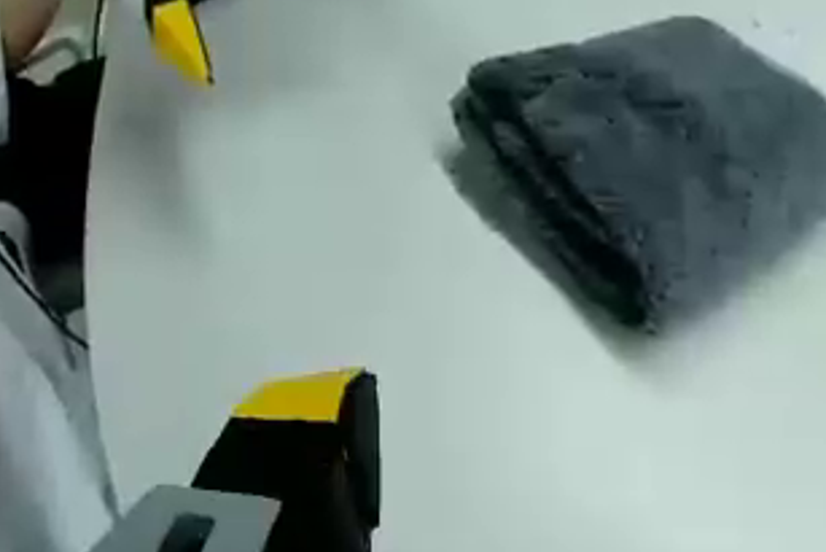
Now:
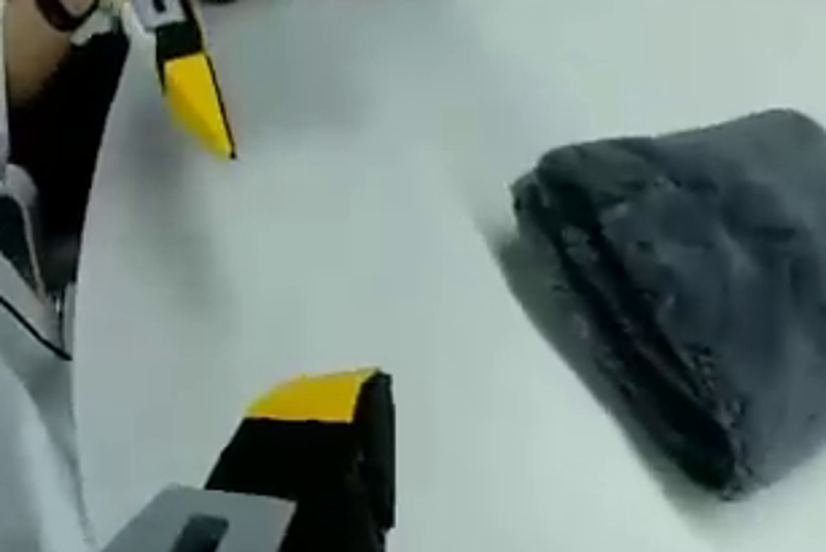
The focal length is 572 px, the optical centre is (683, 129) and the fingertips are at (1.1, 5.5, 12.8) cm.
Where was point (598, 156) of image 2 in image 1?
[516, 60]
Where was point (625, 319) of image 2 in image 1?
[549, 188]
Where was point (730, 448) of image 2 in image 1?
[641, 277]
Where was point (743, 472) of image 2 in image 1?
[656, 299]
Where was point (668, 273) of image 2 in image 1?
[576, 140]
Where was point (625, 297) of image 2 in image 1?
[546, 170]
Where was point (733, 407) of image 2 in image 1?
[637, 236]
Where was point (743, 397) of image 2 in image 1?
[645, 224]
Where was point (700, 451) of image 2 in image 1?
[625, 293]
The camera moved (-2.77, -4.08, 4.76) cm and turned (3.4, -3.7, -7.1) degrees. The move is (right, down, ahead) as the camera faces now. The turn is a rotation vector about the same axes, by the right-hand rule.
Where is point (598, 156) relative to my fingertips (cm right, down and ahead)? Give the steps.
Match in image 1: (516, 60)
Lens distortion: small
With the camera's turn undone = (516, 60) rotated by (-3.4, 3.7, 7.1) degrees = (564, 78)
Shift in y = 78 − 156 = -78 px
Pixels from centre = 78 − 129 = -51 px
Depth = (focal length × move down − pixels from centre × move ahead) ÷ shift = (572 × (-4.08) − (-51) × 4.76) ÷ (-78) = (-2333.76 − (-242.76)) ÷ (-78) = -2091 ÷ (-78) = 26.8 cm
Right of the camera = (x − centre x) × depth ÷ focal length = (598 − 683) × 26.8 ÷ 572 = -4.0 cm
Down from the camera = (y − centre y) × depth ÷ focal length = (156 − 129) × 26.8 ÷ 572 = 1.3 cm
From the fingertips = (right, down, depth) − fingertips = (-4.0, 1.3, 26.8) − (1.1, 5.5, 12.8) = (-5.1, -4.2, 14.0) cm
Between the fingers? no
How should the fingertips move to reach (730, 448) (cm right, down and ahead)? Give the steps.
Match in image 1: (641, 277)
Lens distortion: too large to triangulate
Depth ≈ 18.1 cm
Right of the camera ≈ 1.7 cm
Down from the camera ≈ 11.4 cm
From the fingertips = (right, down, depth) − fingertips = (1.7, 11.4, 18.1) − (1.1, 5.5, 12.8) = (0.6, 5.9, 5.3) cm
Between the fingers? no
